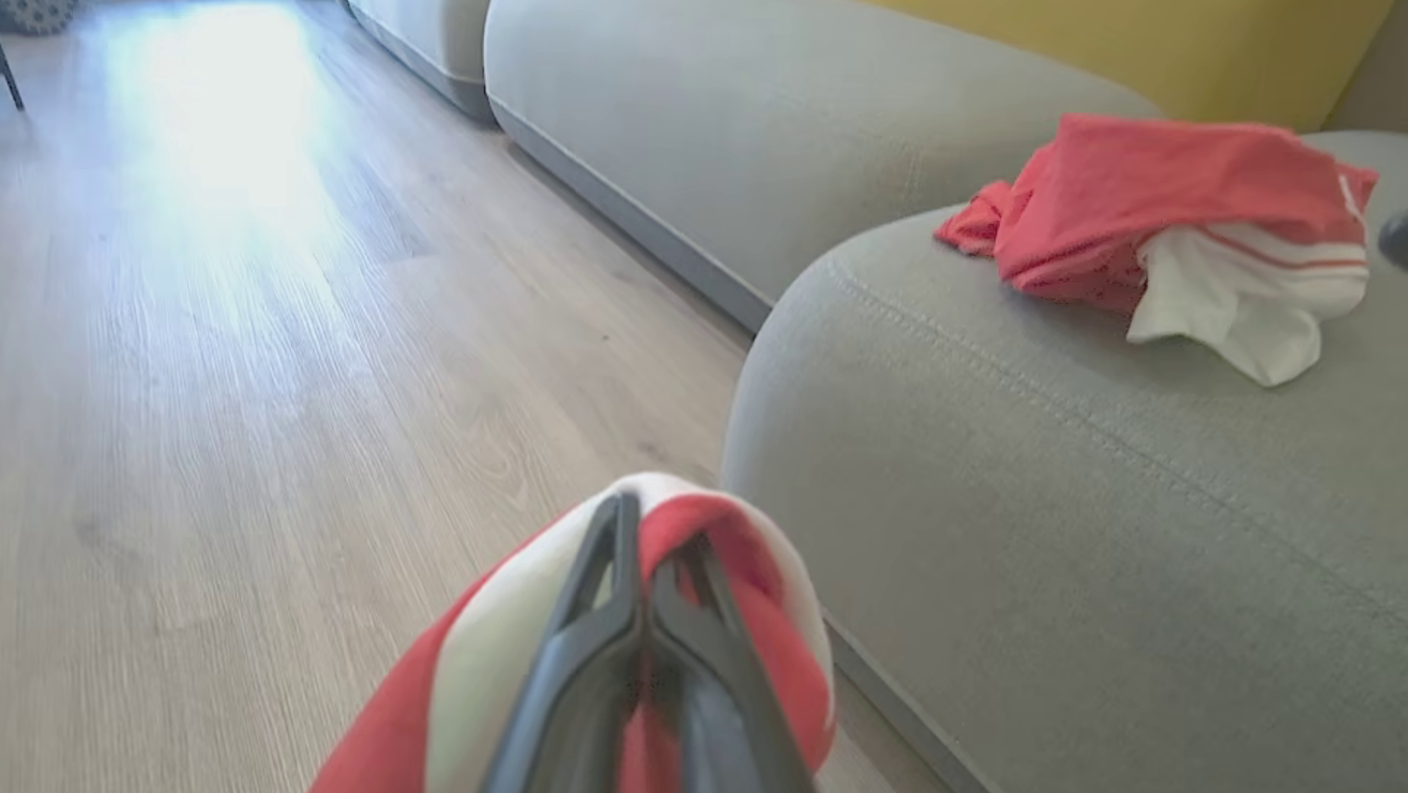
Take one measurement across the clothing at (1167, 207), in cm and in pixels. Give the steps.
True span ≈ 9.6 cm
Endpoints: (1127, 333), (1194, 124)
Apparent span = √((1194 − 1127)² + (333 − 124)²) = 219 px
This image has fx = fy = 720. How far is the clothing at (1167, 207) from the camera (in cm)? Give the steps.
Depth = focal length × true span / apparent span = 720 × 9.6 / 219 = 31.6 cm
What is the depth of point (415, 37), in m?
1.765
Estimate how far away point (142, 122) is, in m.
1.595
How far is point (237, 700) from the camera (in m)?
0.560
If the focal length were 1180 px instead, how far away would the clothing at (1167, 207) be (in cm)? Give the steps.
Depth = focal length × true span / apparent span = 1180 × 9.6 / 219 = 51.7 cm
